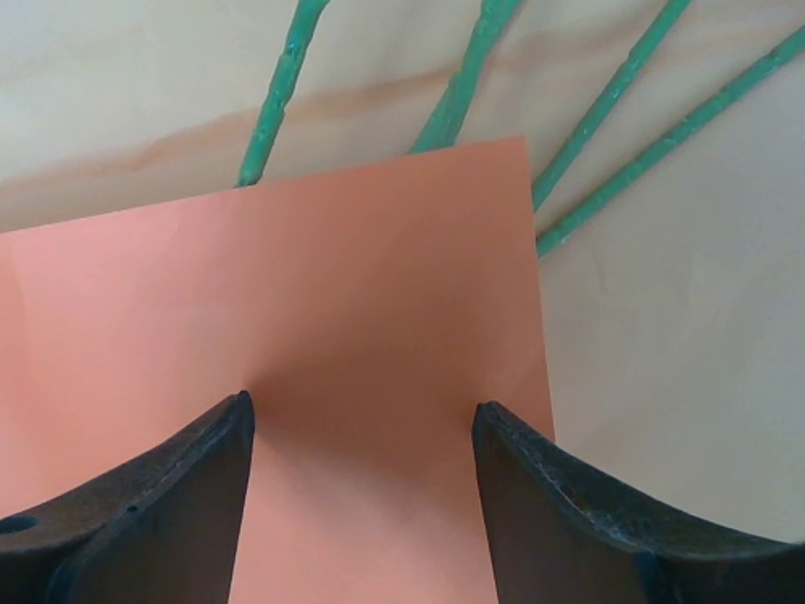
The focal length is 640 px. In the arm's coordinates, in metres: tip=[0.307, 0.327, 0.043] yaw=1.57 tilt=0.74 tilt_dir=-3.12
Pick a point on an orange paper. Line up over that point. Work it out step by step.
Orange paper: pixel (363, 297)
Where the gripper would land: (363, 403)
Offset right in the picture ~ 0.000 m
Offset up in the picture ~ 0.026 m
Picture right, in the arm's axes = (cos(yaw), sin(yaw)) = (cos(1.57), sin(1.57)) = (0.001, 1.000)
Picture up, in the arm's axes = (-sin(yaw), cos(yaw)) = (-1.000, 0.001)
Move = offset right * picture right + offset up * picture up = 0.000 * (0.001, 1.000) + 0.026 * (-1.000, 0.001) = (-0.026, 0.000) m
Target = tip + move = (0.307, 0.327) + (-0.026, 0.000) = (0.281, 0.327) m
Length of the move = sqrt((-0.026)**2 + 0.000**2) = 0.026 m
Lined up before moving (within 0.02 m)? 0.026 >= 0.02, so no
